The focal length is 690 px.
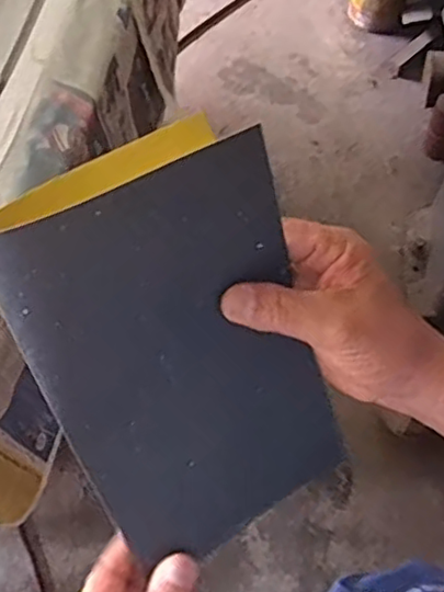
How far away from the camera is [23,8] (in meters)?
0.823

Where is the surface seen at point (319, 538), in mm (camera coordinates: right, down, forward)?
(196, 485, 1385)

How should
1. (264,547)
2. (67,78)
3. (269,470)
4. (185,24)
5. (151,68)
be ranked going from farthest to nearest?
(185,24)
(264,547)
(151,68)
(67,78)
(269,470)

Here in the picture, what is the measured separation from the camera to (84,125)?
81.5 centimetres

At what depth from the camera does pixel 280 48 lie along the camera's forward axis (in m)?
2.038

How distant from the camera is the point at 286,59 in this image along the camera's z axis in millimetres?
2012

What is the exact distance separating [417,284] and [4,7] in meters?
1.140

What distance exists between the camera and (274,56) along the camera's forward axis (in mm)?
2019

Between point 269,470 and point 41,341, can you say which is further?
point 269,470

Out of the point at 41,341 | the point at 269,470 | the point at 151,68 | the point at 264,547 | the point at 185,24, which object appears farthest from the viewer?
the point at 185,24

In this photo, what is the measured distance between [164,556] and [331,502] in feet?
3.579

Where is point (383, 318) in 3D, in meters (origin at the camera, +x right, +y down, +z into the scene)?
(0.082, 0.011, 0.349)

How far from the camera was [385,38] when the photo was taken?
2032 mm

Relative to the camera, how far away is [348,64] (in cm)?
200.0

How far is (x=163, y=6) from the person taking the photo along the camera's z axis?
111.2cm

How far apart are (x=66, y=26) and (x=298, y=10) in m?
1.466

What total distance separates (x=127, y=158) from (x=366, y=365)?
156 mm

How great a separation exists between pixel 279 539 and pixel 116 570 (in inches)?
41.98

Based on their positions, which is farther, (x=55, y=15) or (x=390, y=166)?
(x=390, y=166)

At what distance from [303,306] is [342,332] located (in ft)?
0.076

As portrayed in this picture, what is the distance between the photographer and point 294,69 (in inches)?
78.49

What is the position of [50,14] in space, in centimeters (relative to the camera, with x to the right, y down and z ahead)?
(-21.0, -34.6, 83.6)

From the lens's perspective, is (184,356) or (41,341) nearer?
(41,341)
